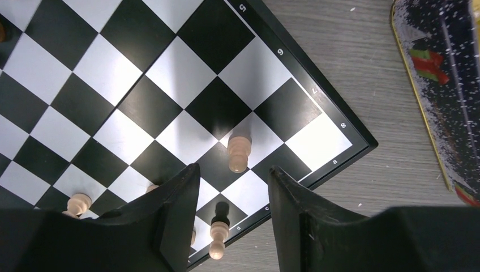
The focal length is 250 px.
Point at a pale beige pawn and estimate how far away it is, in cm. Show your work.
Location: (78, 204)
Edges: (68, 201), (86, 210)
Apparent size = sqrt((86 - 68)^2 + (210 - 201)^2) = 20 px
True size ≈ 1.5 cm
Depth = focal length * true size / apparent size = 250 * 1.5 / 20 = 18.8 cm
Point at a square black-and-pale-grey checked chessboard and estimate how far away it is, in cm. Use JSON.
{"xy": [138, 79], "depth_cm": 15.1}
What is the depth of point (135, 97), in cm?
15.6
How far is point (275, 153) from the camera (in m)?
0.170
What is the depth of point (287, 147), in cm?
16.8
